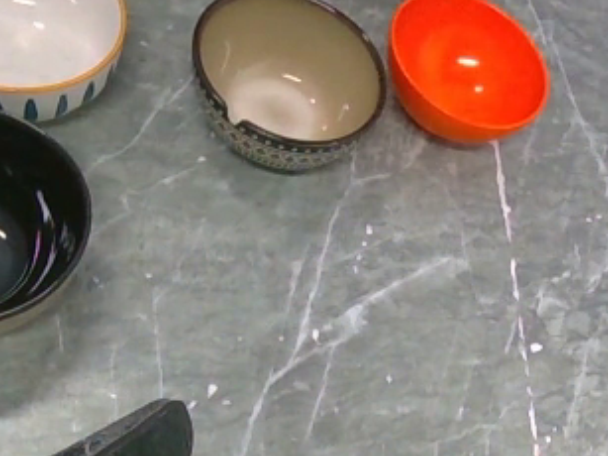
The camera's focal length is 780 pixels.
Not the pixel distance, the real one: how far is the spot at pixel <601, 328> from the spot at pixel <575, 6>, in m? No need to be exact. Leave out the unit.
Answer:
0.30
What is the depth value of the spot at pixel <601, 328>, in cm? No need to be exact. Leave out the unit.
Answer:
50
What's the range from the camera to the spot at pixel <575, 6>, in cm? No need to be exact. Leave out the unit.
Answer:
66
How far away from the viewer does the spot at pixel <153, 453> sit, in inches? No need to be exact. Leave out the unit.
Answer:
5
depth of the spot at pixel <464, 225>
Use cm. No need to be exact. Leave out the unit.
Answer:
51
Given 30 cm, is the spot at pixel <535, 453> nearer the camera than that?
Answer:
No.
